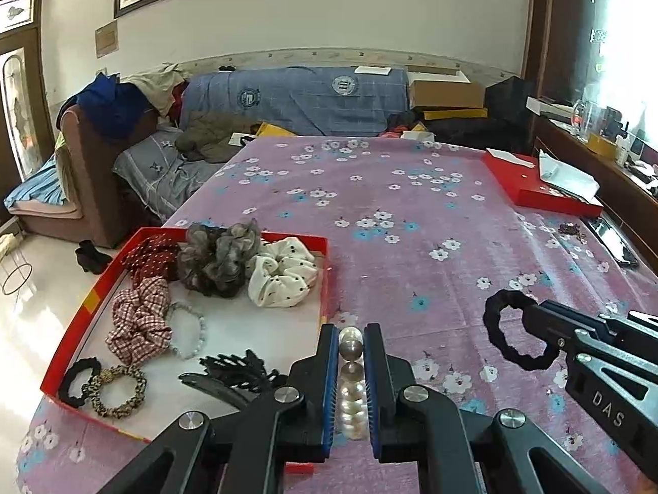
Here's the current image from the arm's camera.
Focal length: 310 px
Would the black scrunchie at (504, 299) need a longer hook than the white spotted scrunchie at (284, 269) to pull it in to the camera?
Answer: no
Camera's view: is leftward or rightward the way to push the white spotted scrunchie at (284, 269) so it ends up touching the black scrunchie at (504, 299)?
Answer: rightward
A pointer held at the black scrunchie at (504, 299) should indicate the white spotted scrunchie at (284, 269). Which way in the image does it aim horizontally, right or left?
Answer: left
If this photo were printed as a transparency, would the red box at (523, 184) appear on the left or right when viewed face-up?
Answer: right
If depth keying removed only the more distant of the black scrunchie at (504, 299) and the white spotted scrunchie at (284, 269), would the white spotted scrunchie at (284, 269) stay in the picture?
Answer: no
